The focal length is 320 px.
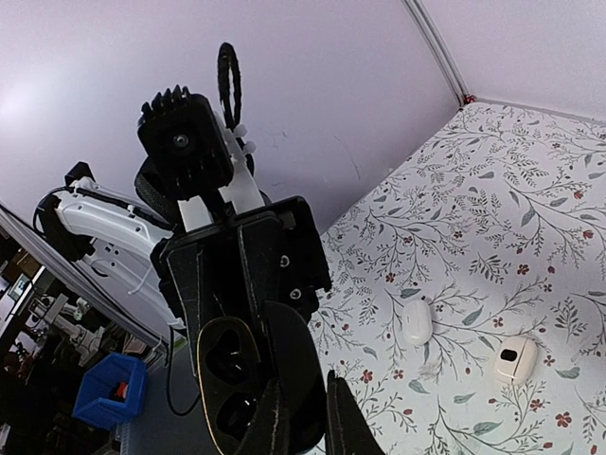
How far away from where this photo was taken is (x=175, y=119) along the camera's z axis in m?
0.131

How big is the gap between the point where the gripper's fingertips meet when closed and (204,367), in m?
0.035

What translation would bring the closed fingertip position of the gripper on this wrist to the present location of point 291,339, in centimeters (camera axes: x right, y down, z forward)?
(-0.6, -1.7, 0.4)

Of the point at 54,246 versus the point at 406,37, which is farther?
the point at 406,37

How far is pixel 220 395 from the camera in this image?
92mm

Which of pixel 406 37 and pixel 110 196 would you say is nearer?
pixel 110 196

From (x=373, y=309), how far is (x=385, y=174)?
0.405m

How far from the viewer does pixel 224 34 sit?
1.789 ft

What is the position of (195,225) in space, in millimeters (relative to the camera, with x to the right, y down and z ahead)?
(-65, 0, 185)

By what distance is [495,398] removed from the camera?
0.269 meters

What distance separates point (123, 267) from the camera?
1.378 feet

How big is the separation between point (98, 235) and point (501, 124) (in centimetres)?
71.7

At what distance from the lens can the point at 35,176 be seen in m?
0.517

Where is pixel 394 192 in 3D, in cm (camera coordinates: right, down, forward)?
(18.2, -6.6, 63.5)

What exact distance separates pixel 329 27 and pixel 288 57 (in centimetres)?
11.5

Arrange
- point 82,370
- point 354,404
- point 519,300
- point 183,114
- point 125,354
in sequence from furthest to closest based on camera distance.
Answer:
point 82,370 → point 125,354 → point 519,300 → point 183,114 → point 354,404

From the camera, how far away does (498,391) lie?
272mm

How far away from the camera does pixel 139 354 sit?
0.805 meters

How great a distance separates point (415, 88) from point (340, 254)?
44.8 cm

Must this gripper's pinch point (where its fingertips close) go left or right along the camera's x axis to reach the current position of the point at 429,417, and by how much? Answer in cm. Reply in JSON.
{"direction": "right", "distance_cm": 14.0}

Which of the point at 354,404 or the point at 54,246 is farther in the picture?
the point at 54,246

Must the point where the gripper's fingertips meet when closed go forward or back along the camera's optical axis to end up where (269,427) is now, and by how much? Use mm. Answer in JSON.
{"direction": "back", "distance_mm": 28}

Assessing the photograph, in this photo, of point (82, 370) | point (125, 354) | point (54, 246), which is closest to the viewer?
point (54, 246)

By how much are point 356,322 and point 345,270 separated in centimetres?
12.2

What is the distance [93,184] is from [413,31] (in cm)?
73.5

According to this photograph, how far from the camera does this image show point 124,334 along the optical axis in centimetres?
105.5

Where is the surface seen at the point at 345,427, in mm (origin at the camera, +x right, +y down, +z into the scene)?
(9, 47, 65)
